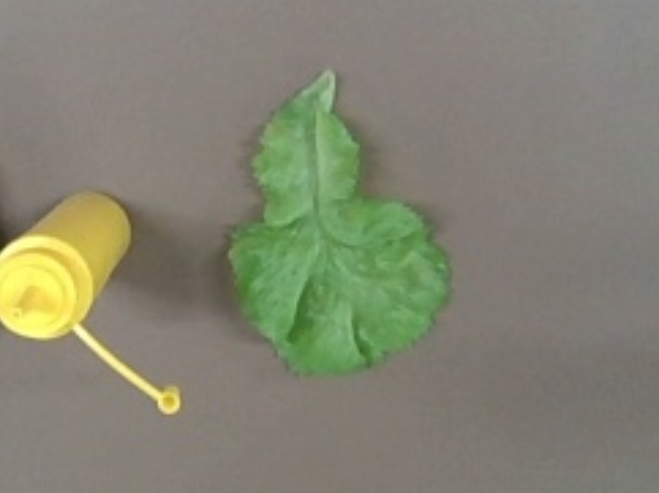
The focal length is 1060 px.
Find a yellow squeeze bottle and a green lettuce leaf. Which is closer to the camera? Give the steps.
Yellow squeeze bottle: pixel (50, 273), depth ≈ 46.1 cm
Green lettuce leaf: pixel (341, 273), depth ≈ 59.0 cm
Compare the depths: 46.1 < 59.0
Closer to the camera: yellow squeeze bottle
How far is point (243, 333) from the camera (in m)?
0.619
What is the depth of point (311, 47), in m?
0.595
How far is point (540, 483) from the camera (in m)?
0.620
